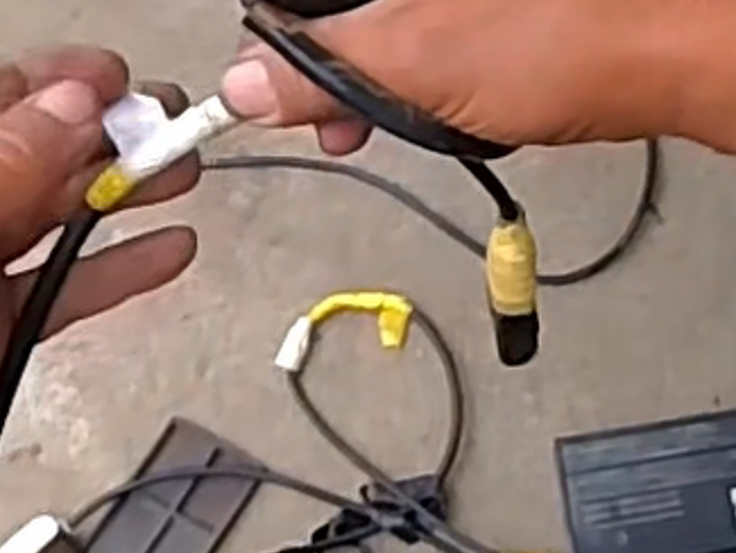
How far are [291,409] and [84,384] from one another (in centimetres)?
12.2

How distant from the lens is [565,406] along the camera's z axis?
2.507 ft

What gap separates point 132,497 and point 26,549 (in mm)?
60

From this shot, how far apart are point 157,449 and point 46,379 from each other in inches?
3.21

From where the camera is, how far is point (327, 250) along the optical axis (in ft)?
2.67

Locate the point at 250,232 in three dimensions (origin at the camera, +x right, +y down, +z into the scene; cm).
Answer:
(-7.0, -2.8, 81.3)

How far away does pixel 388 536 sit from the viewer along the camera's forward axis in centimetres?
74.4

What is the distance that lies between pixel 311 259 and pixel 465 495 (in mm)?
173

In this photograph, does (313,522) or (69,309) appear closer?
(69,309)

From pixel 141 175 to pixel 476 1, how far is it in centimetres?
10.3

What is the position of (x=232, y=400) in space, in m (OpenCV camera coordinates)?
(-0.077, 0.071, 0.788)

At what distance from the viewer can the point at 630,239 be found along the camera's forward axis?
78.9 centimetres

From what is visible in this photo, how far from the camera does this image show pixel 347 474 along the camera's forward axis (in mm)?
760

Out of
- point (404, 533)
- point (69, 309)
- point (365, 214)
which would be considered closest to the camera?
point (69, 309)

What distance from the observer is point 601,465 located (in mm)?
694

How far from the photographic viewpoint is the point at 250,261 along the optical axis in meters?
0.81

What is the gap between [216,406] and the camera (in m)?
0.79

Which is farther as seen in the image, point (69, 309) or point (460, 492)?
point (460, 492)

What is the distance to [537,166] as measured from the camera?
2.633ft

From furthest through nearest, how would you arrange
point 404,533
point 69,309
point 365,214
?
1. point 365,214
2. point 404,533
3. point 69,309

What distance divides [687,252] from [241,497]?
0.30m

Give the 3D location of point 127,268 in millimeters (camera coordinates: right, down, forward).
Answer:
(-65, -3, 374)

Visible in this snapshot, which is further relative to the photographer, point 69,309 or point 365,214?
point 365,214
